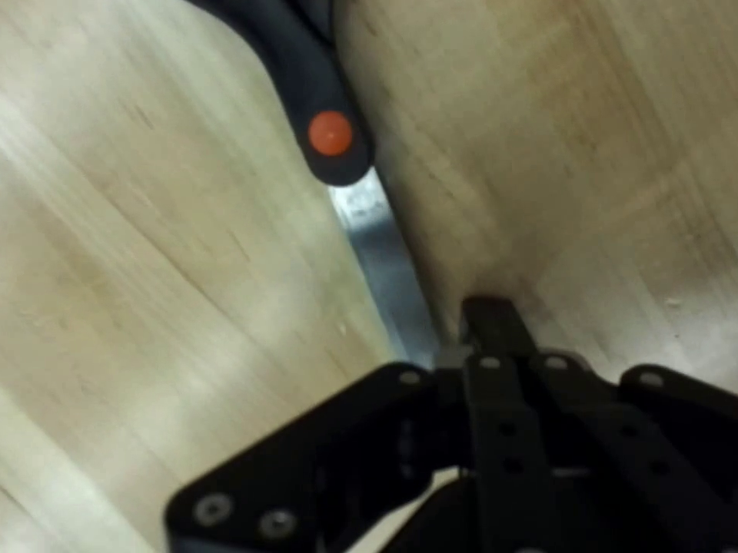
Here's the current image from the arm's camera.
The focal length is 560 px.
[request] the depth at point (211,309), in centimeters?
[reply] ~17.3 cm
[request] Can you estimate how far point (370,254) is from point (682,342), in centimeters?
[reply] ~9.9 cm
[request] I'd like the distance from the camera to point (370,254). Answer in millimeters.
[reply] ~157 mm
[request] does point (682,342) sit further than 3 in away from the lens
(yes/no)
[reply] yes
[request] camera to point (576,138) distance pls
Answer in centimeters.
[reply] ~15.3 cm
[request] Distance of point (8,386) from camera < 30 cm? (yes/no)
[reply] yes
